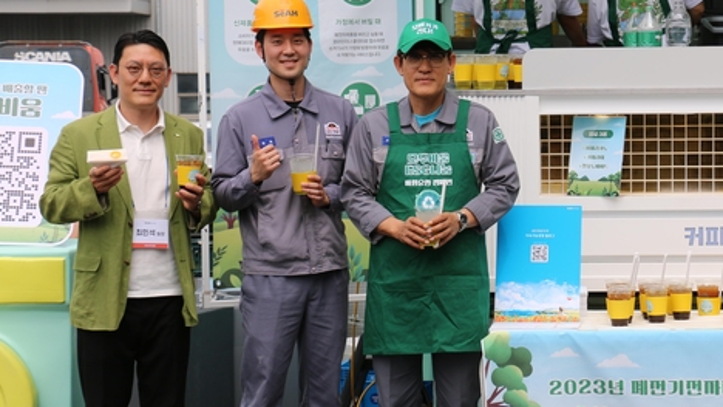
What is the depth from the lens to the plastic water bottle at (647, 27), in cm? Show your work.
Edge pixels: (648, 2), (650, 47)
Actual size parallel to the image plane: about 17.4 cm
Size in the image = sqrt((650 - 648)^2 + (47 - 2)^2) = 45 px
Focal length: about 1270 px
Depth = focal length * actual size / size in the image = 1270 * 17.4 / 45 = 491.1 cm
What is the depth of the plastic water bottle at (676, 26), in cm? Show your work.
Edge pixels: (679, 0), (678, 46)
Actual size parallel to the image plane: about 20.6 cm
Size in the image = sqrt((679 - 678)^2 + (46 - 0)^2) = 46 px
Depth = focal length * actual size / size in the image = 1270 * 20.6 / 46 = 568.7 cm
